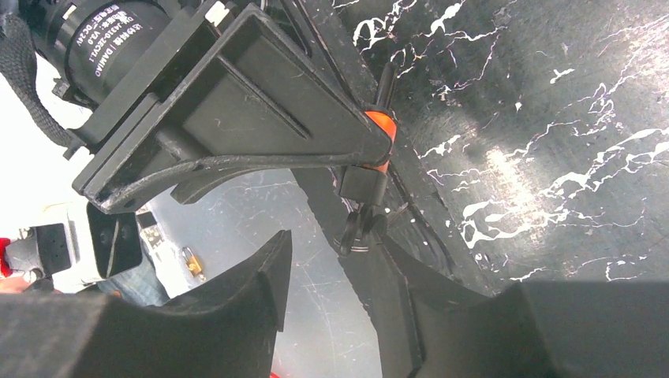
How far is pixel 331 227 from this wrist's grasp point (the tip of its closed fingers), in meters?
0.271

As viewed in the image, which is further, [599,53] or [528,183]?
[528,183]

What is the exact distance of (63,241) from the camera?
0.161m

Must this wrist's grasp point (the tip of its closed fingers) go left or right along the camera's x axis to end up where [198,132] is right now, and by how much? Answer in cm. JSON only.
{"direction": "left", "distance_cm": 5.0}

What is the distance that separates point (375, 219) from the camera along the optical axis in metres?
0.171

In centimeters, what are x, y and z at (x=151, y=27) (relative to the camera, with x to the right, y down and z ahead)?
(-8.2, -7.3, 15.0)

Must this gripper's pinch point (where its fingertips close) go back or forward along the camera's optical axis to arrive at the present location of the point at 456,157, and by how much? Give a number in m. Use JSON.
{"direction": "forward", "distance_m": 0.166}

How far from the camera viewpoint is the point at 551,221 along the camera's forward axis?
28.4 centimetres

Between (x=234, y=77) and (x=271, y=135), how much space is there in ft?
0.093

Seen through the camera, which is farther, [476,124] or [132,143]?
[476,124]

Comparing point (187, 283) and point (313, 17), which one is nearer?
point (313, 17)

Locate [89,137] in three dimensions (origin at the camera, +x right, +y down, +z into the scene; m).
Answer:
(-0.098, -0.022, 0.135)

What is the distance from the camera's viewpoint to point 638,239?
25.4 cm

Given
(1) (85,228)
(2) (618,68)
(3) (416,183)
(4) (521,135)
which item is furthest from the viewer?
(3) (416,183)

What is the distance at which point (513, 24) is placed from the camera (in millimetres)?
264

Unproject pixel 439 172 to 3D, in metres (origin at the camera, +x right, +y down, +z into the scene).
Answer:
(0.100, -0.020, 0.328)

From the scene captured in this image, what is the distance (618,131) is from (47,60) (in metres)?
0.352

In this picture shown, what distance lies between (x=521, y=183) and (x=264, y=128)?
0.780 ft

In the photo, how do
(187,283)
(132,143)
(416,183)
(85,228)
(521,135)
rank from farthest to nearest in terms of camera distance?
(187,283) > (416,183) > (521,135) > (85,228) > (132,143)

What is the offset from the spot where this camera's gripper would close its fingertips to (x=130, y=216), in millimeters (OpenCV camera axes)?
(-113, -4, 51)

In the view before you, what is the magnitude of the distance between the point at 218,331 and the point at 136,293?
38.21 inches

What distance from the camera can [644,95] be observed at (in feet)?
0.763

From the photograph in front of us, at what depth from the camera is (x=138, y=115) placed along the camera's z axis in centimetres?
12.9

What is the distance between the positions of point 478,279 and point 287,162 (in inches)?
10.55

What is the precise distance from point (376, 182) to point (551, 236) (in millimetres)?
215

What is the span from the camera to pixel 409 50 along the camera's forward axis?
0.314 m

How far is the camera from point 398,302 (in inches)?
3.12
